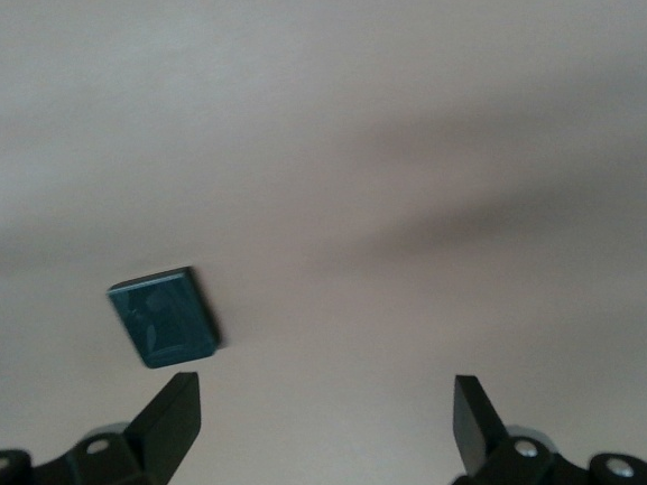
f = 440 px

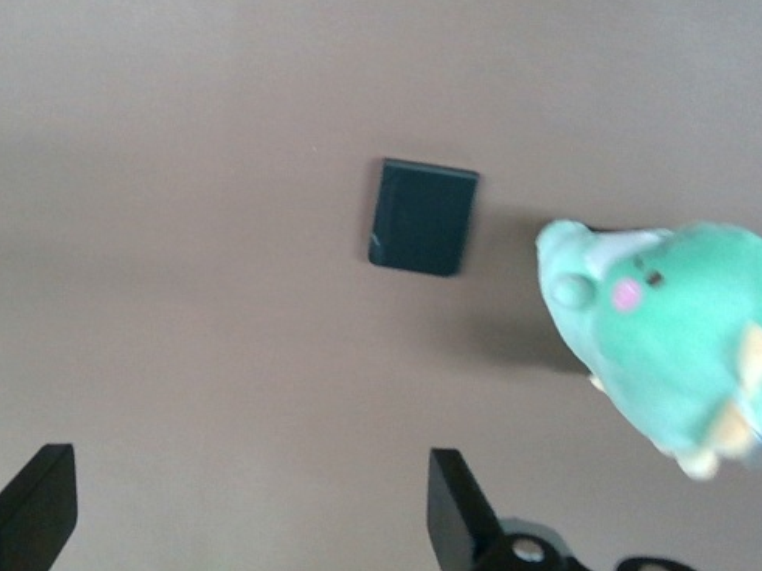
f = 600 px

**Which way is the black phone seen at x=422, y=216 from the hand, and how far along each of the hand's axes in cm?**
11.1 to the right / 4.6 up / 30.7 forward

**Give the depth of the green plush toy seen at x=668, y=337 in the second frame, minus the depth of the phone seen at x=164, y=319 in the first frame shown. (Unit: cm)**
-8.3

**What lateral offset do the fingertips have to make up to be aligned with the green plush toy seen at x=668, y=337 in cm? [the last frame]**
19.7 to the right

